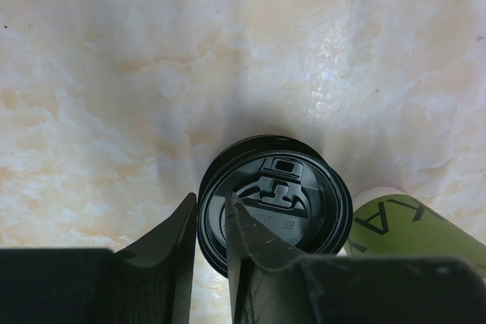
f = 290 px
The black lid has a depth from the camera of 0.171 m.
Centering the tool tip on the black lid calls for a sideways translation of 0.047 m right.
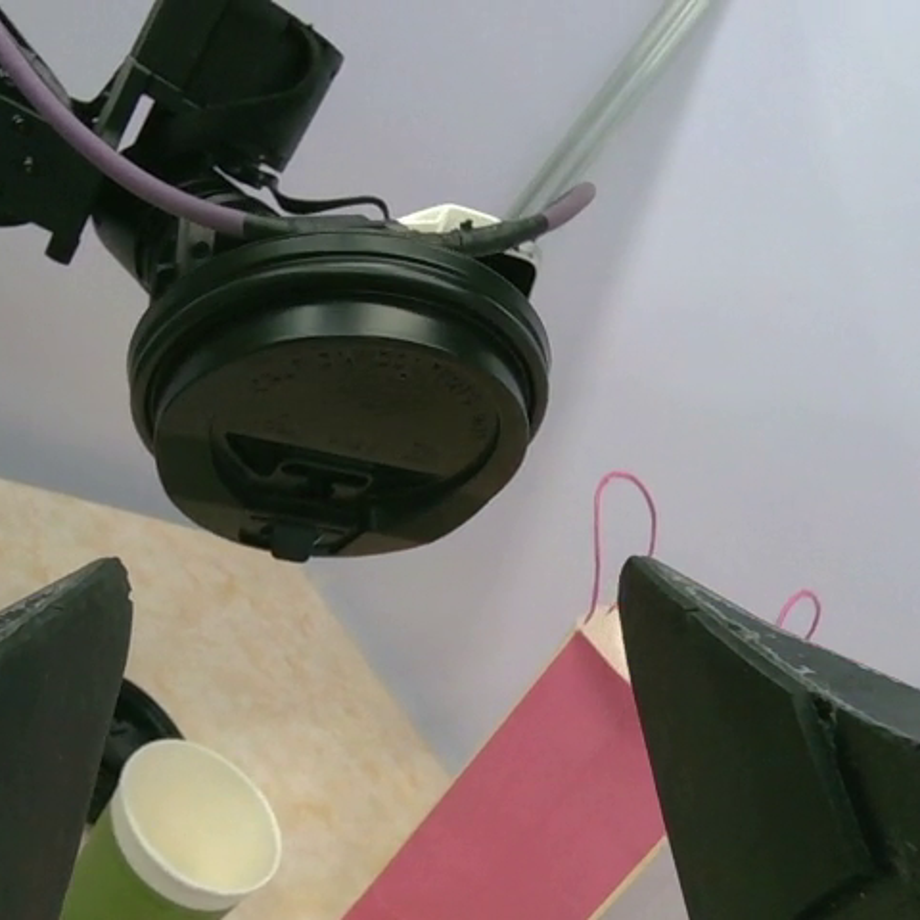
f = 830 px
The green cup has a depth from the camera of 0.411 m.
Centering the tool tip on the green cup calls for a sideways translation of 0.102 m left.
